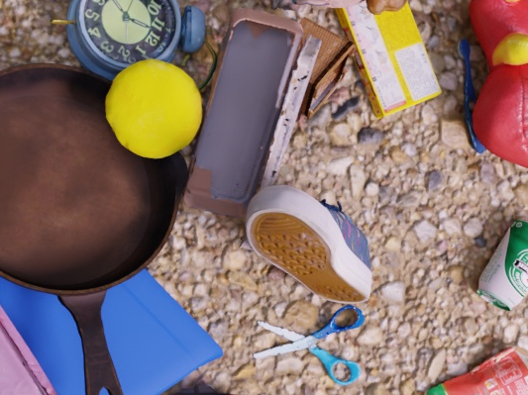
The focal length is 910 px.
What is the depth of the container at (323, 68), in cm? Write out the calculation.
Opposite edges: (307, 18), (307, 118)
True span parallel to the image plane: about 10.4 cm
Span in pixels = 118 - 18 = 100 px
Depth = focal length * true span / span in pixels = 910 * 10.4 / 100 = 94.6 cm
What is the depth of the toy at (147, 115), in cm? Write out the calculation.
Opposite edges: (154, 58), (154, 159)
True span parallel to the image plane: about 9.8 cm
Span in pixels = 159 - 58 = 101 px
Depth = focal length * true span / span in pixels = 910 * 9.8 / 101 = 88.3 cm
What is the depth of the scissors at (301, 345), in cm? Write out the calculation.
Opposite edges: (258, 324), (363, 324)
True span parallel to the image plane: about 11.5 cm
Span in pixels = 363 - 258 = 105 px
Depth = focal length * true span / span in pixels = 910 * 11.5 / 105 = 99.7 cm
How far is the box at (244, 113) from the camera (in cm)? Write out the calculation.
Opposite edges: (279, 15), (219, 214)
True span parallel to the image plane: about 20.2 cm
Span in pixels = sqrt((279 - 219)^2 + (214 - 15)^2) = 208 px
Depth = focal length * true span / span in pixels = 910 * 20.2 / 208 = 88.4 cm
